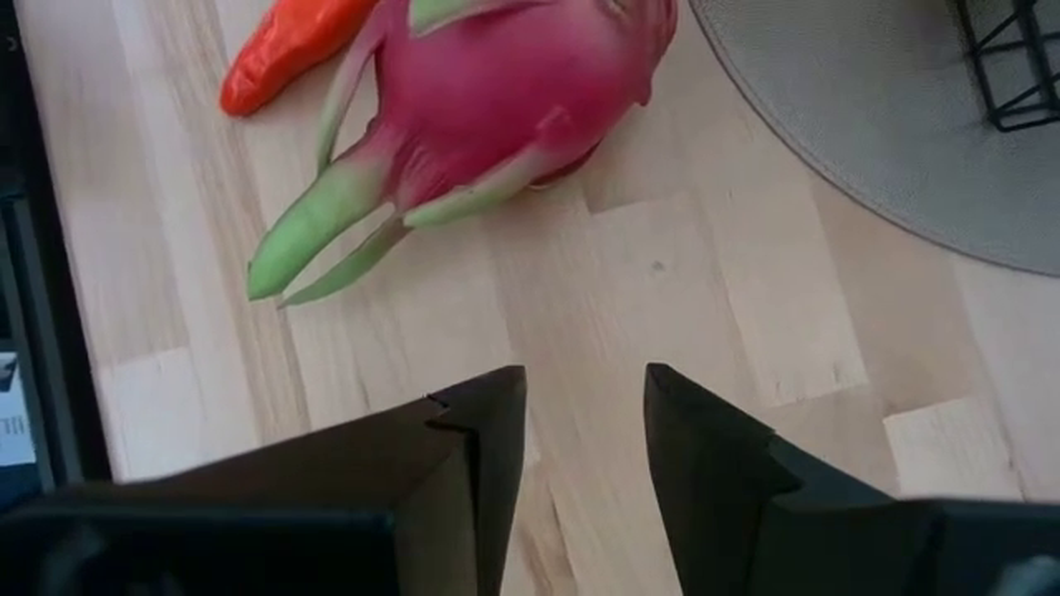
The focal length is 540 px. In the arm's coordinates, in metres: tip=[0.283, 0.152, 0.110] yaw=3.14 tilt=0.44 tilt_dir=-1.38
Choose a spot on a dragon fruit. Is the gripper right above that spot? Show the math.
Dragon fruit: at (497, 83)
Spot straight below the gripper: (583, 365)
Offset right in the image ≈ -0.024 m
Offset up in the image ≈ 0.084 m
Image right, in the arm's axes = (cos(yaw), sin(yaw)) = (cos(3.14), sin(3.14)) = (-1.000, 0.002)
Image up, in the arm's axes = (-sin(yaw), cos(yaw)) = (-0.002, -1.000)
Move = offset right × image right + offset up × image up = -0.024 × (-1.000, 0.002) + 0.084 × (-0.002, -1.000) = (0.024, -0.084) m
New position = tip + move = (0.283, 0.152) + (0.024, -0.084) = (0.307, 0.068) m
Length of the move = √(0.024² + (-0.084)²) = 0.087 m
Lined up (within 0.02 m)? 0.087 ≥ 0.02, so no
